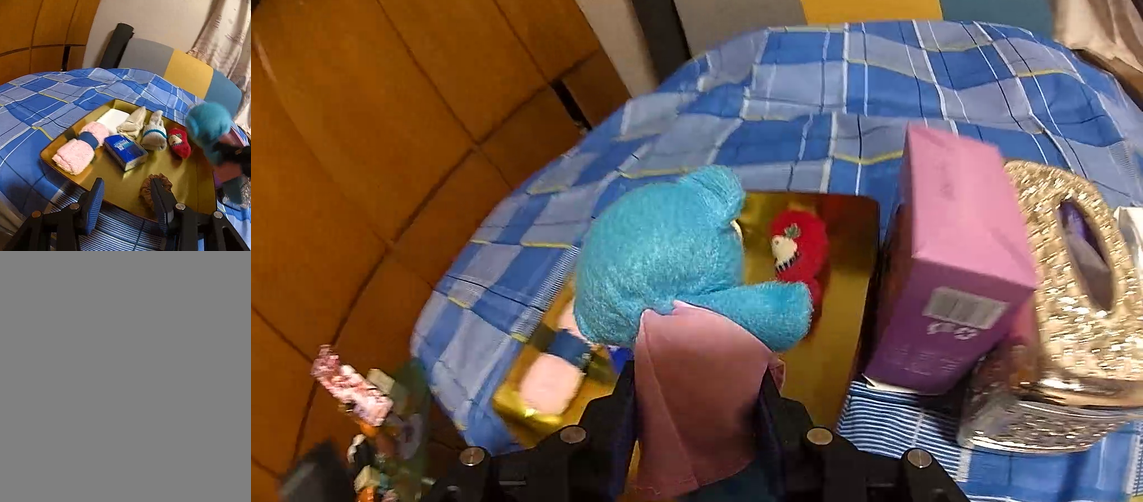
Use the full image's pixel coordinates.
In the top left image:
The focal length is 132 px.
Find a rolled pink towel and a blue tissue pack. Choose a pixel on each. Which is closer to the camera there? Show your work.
Rolled pink towel: at (78, 152), depth ~ 19.2 cm
Blue tissue pack: at (125, 151), depth ~ 23.1 cm
Depths: 19.2 < 23.1
Closer: rolled pink towel
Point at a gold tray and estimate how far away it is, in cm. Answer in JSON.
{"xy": [175, 173], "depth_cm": 26.0}
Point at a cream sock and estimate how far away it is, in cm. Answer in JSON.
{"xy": [133, 122], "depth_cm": 31.5}
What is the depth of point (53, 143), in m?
0.176
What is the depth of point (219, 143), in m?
0.129
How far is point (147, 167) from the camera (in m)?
0.254
